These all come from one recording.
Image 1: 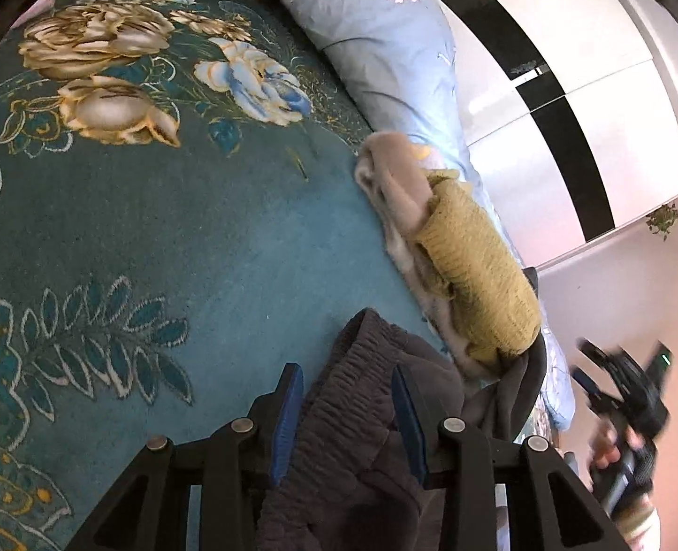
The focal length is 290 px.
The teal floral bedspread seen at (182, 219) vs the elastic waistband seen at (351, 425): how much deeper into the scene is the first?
around 31 mm
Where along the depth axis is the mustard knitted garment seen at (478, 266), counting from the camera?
around 308 mm
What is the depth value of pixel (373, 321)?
around 203 mm
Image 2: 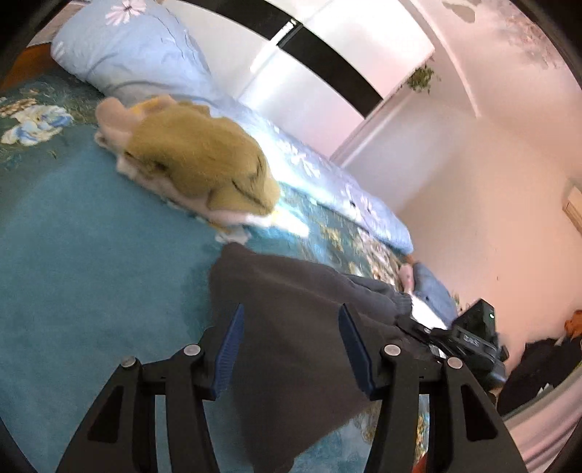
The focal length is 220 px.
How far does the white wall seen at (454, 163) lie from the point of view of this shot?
around 1946 mm
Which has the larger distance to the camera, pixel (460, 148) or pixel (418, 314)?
pixel (460, 148)
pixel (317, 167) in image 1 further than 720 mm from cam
no
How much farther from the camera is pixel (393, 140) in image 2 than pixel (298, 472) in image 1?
2664 mm
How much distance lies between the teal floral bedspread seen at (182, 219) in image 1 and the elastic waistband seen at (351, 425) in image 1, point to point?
around 167 mm
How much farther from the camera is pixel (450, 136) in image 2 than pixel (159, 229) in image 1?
1856 mm
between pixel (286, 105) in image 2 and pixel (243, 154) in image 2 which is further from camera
pixel (286, 105) in image 2
